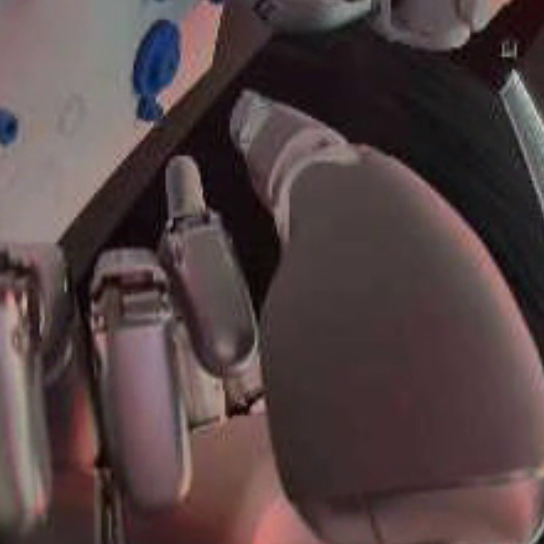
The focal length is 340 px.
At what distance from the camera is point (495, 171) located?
1721mm

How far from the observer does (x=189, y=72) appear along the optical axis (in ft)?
1.177

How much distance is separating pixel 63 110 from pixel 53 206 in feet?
0.213

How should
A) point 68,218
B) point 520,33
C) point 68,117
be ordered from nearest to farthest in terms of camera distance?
point 68,117, point 68,218, point 520,33

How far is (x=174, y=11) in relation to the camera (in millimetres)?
257

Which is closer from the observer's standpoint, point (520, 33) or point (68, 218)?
point (68, 218)

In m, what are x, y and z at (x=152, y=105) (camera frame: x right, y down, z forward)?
(-0.114, -0.123, 0.284)

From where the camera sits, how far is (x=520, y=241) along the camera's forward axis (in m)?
1.511

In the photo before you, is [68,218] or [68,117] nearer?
[68,117]

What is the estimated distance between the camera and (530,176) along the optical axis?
191.1 cm

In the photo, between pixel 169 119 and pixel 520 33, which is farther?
pixel 520 33

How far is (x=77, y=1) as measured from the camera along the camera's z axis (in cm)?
14.2

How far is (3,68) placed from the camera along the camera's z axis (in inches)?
4.50

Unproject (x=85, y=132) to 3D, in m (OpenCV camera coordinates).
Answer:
(-0.143, -0.081, 0.221)

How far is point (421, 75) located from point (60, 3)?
90.06 inches

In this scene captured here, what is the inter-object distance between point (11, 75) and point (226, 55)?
1.324ft

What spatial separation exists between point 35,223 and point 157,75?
0.463 ft

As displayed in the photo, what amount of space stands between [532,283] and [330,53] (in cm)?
145.7

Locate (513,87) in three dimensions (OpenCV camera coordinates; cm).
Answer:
(215.5, -125.3, 229.0)

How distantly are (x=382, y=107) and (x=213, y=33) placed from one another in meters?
1.399

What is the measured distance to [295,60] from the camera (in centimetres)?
145.9

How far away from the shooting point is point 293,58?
4.801 ft

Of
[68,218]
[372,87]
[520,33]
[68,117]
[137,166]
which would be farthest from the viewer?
[520,33]
